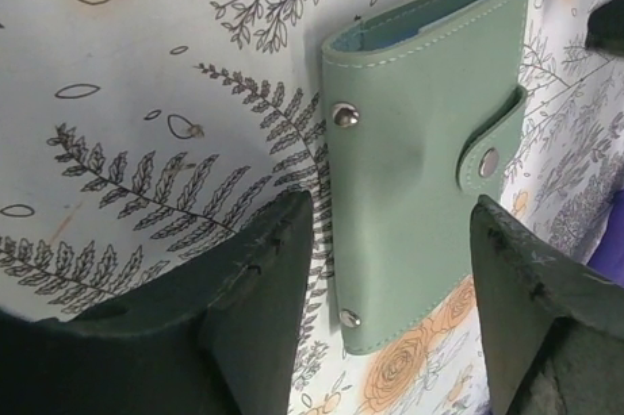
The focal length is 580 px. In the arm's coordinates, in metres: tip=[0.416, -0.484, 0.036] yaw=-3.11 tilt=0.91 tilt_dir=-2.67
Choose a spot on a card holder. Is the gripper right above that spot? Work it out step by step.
Card holder: pixel (427, 99)
Where the gripper would land: (377, 197)
Offset right in the image: about 0.017 m
Offset up in the image: about 0.022 m
Image right, in the arm's axes = (cos(yaw), sin(yaw)) = (cos(-3.11), sin(-3.11)) = (-1.000, -0.032)
Image up, in the arm's axes = (-sin(yaw), cos(yaw)) = (0.032, -1.000)
Move = offset right * image right + offset up * image up = 0.017 * (-1.000, -0.032) + 0.022 * (0.032, -1.000) = (-0.016, -0.023) m
Target = tip + move = (0.416, -0.484) + (-0.016, -0.023) = (0.400, -0.507) m
Length of the move = sqrt((-0.016)^2 + (-0.023)^2) = 0.028 m
Lined up (within 0.02 m)? 0.028 >= 0.02, so no
